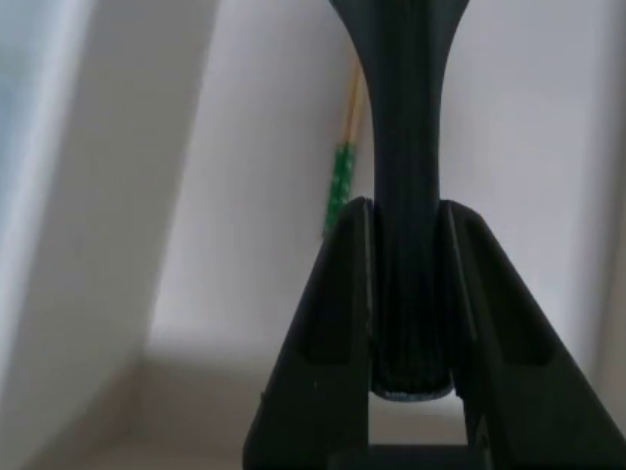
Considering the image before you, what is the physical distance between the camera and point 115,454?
32.3 centimetres

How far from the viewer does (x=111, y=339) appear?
0.950 feet

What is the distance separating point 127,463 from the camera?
319mm

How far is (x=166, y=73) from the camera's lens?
0.32 m

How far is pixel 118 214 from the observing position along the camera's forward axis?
11.54 inches
